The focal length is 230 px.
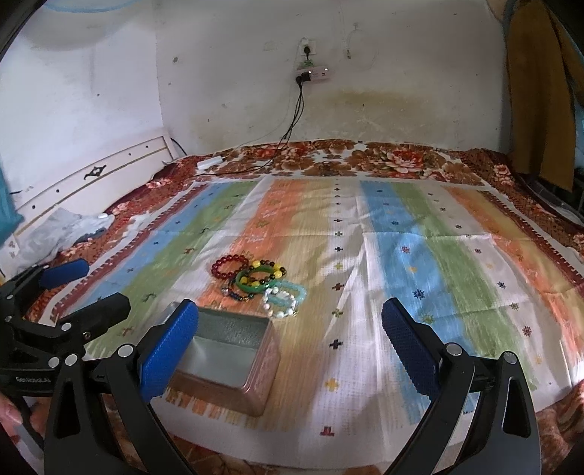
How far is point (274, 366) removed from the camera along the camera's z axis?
23.4 centimetres

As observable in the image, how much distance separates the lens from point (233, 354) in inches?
10.44

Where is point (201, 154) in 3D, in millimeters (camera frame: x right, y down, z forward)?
(-562, -516, 1296)

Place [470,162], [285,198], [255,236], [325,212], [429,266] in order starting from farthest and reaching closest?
1. [470,162]
2. [285,198]
3. [325,212]
4. [255,236]
5. [429,266]

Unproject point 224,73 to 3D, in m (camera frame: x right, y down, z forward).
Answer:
(-0.382, -0.919, 1.010)

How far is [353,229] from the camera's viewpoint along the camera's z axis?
0.513 meters

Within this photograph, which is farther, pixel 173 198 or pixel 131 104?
pixel 131 104

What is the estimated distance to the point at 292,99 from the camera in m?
1.038

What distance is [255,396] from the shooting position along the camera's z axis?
17.5cm

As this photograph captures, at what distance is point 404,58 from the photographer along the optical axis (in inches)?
30.78

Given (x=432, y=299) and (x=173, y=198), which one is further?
(x=173, y=198)

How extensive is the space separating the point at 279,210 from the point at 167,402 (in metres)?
0.539

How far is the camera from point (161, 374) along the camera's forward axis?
0.215ft

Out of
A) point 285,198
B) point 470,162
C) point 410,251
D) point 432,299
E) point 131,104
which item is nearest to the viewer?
point 432,299

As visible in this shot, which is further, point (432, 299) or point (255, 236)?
point (255, 236)

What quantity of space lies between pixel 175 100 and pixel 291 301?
1.452m

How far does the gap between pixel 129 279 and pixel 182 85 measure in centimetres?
126.9

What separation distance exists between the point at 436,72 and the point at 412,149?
0.476 meters

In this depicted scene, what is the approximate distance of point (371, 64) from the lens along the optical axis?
2.778 ft

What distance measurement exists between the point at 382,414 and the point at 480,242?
470 millimetres

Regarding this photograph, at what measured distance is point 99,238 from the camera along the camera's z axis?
58.1cm

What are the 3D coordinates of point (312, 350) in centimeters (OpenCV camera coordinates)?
(2.6, 14.0, 26.2)

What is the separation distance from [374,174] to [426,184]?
8.70 inches
